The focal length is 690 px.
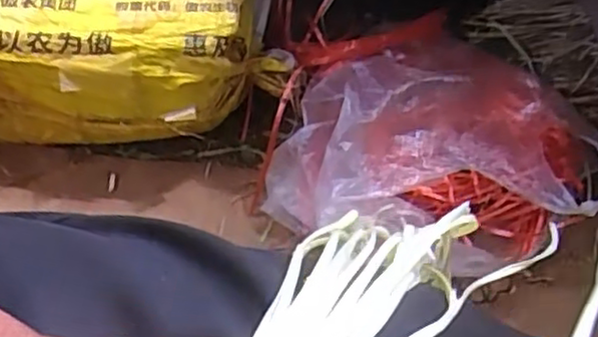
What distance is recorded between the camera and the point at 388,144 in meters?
0.715

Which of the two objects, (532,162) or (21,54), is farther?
(532,162)

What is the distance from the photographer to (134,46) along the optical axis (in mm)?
678

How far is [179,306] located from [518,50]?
73.5cm

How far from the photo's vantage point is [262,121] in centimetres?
87.5

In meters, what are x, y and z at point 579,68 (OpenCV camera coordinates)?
(0.361, -0.128, 0.880)

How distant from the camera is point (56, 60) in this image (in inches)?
26.44

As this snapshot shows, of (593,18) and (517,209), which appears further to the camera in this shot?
(593,18)

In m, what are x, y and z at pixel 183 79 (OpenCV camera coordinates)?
(-0.115, -0.089, 0.697)

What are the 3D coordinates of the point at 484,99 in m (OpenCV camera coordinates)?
(0.219, -0.081, 0.813)

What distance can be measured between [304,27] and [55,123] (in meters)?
0.305

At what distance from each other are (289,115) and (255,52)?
95mm

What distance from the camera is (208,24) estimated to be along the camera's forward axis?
689mm

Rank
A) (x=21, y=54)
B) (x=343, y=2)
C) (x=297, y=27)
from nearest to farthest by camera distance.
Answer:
(x=21, y=54)
(x=297, y=27)
(x=343, y=2)

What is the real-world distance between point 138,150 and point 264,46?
0.633 feet

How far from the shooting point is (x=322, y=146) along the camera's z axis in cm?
71.4

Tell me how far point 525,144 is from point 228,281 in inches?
22.06

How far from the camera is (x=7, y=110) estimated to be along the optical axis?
74.5 cm

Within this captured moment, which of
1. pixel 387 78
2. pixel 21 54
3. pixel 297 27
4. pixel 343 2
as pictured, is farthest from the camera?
pixel 343 2

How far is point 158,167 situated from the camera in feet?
2.622

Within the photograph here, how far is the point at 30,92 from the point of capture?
709 millimetres

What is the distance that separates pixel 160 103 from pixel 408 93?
0.839 ft

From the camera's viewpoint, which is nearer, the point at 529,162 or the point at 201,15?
the point at 201,15
